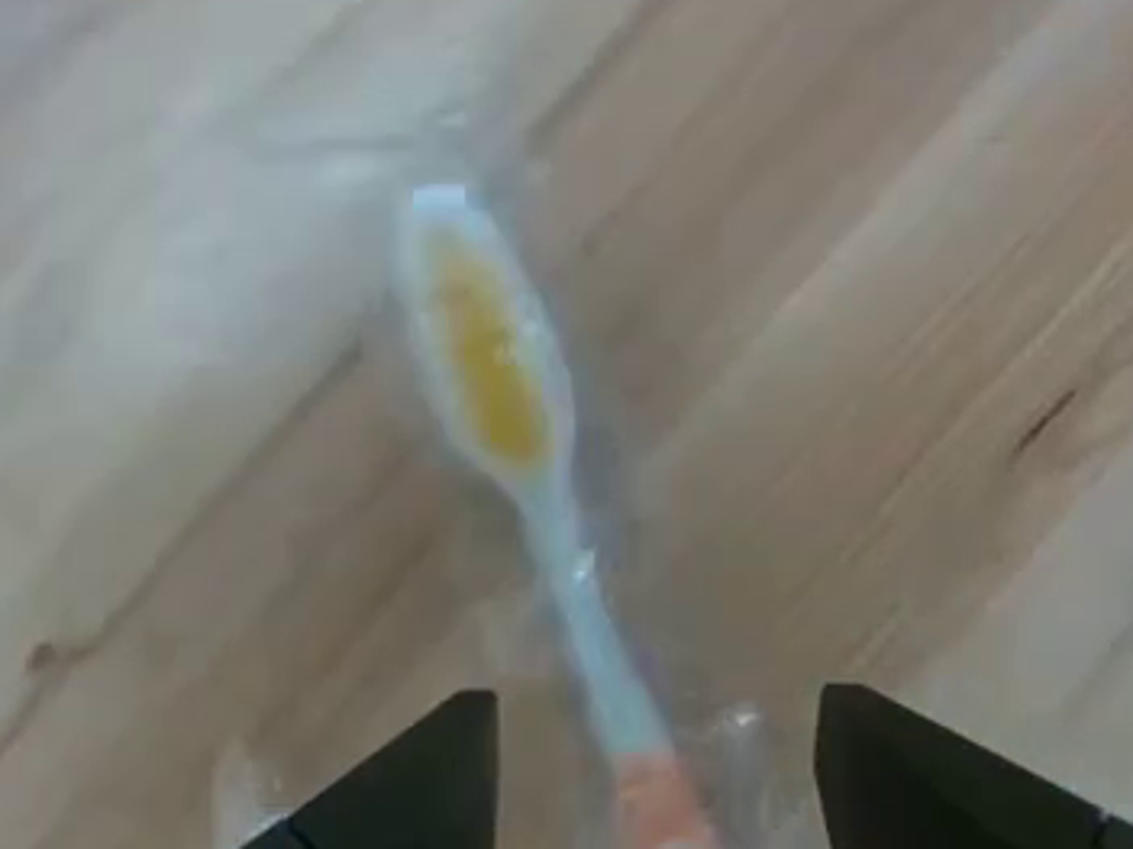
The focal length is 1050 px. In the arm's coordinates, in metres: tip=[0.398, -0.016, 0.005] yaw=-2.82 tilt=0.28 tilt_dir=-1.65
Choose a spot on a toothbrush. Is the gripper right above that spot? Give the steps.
Toothbrush: at (485, 350)
Spot straight below the gripper: (645, 689)
Gap right in the image ≈ -0.019 m
Gap up in the image ≈ 0.039 m
Image right, in the arm's axes = (cos(yaw), sin(yaw)) = (cos(-2.82), sin(-2.82)) = (-0.949, -0.316)
Image up, in the arm's axes = (-sin(yaw), cos(yaw)) = (0.316, -0.949)
Move = gap right × image right + gap up × image up = -0.019 × (-0.949, -0.316) + 0.039 × (0.316, -0.949) = (0.030, -0.031) m
Target = tip + move = (0.398, -0.016) + (0.030, -0.031) = (0.428, -0.047) m
Distance to move = √(0.030² + (-0.031)²) = 0.043 m
Lined up (within 0.02 m)? 0.043 ≥ 0.02, so no
